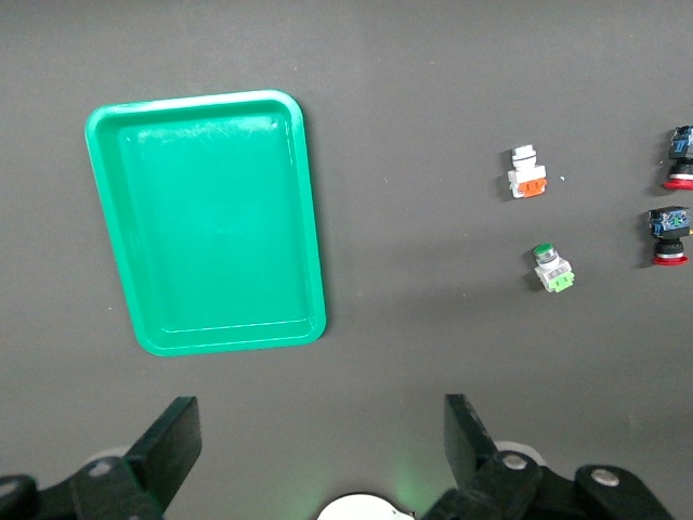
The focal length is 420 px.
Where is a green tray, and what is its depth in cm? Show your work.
Position in the image: (203, 178)
Opposite edges: (191, 98), (219, 351)
Span in pixels = √((219 - 191)² + (351 - 98)²) = 255 px
True span ≈ 33.1 cm
Depth = focal length × true span / span in pixels = 420 × 33.1 / 255 = 54.5 cm
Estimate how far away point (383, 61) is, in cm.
51.0
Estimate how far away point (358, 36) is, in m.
0.50
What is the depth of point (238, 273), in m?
0.58
